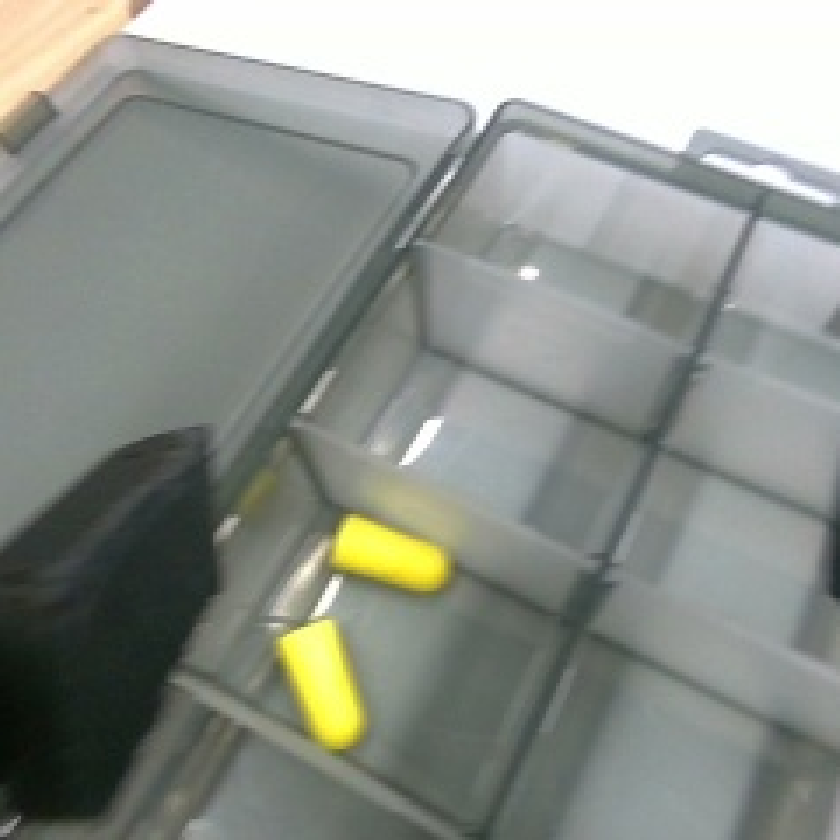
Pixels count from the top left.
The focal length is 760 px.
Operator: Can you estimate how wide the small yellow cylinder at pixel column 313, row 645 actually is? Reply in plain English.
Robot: To fit around the small yellow cylinder at pixel column 313, row 645, the fingers should spread 0.4 in.
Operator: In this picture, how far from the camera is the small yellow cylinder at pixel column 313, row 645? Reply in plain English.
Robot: From the lens, the small yellow cylinder at pixel column 313, row 645 is about 6.1 in away.
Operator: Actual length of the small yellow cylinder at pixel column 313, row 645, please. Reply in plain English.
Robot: A ruler laid along the small yellow cylinder at pixel column 313, row 645 would read about 1.0 in.
